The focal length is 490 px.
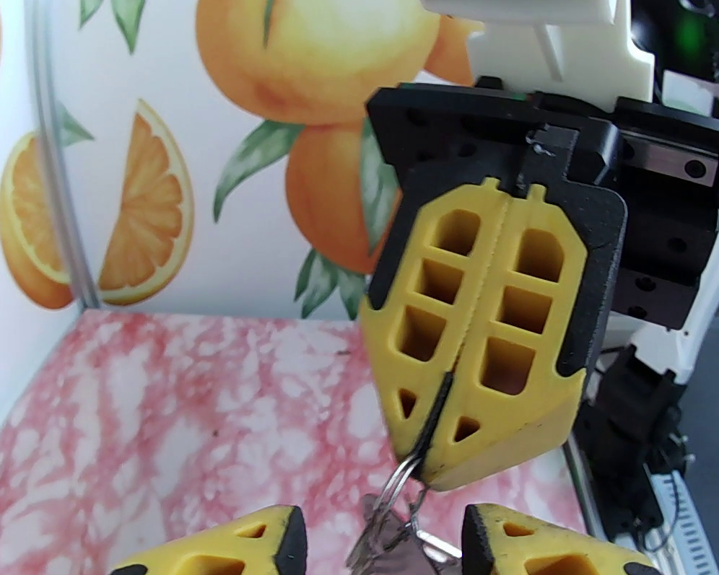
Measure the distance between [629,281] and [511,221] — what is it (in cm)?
5.6

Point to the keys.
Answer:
(382,552)

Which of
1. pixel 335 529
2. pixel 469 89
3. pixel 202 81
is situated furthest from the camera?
pixel 202 81

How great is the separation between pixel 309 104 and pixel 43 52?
0.419 meters

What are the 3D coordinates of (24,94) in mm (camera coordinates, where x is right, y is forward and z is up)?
(-493, 529, 278)

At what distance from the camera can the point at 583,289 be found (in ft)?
0.286

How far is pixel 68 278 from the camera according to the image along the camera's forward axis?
708mm

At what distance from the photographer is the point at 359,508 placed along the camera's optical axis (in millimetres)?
437

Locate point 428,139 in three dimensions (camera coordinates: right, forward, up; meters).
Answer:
(0.018, 0.126, 0.040)

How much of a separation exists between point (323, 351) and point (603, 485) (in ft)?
1.270

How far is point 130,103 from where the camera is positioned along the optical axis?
0.590 m

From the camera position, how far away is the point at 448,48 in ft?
1.775

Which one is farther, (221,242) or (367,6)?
(221,242)

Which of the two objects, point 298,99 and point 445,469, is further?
point 298,99

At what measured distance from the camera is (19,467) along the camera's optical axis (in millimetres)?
436

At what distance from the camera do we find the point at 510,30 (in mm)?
104

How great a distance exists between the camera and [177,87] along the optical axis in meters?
0.580

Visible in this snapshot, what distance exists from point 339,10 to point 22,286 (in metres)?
0.581
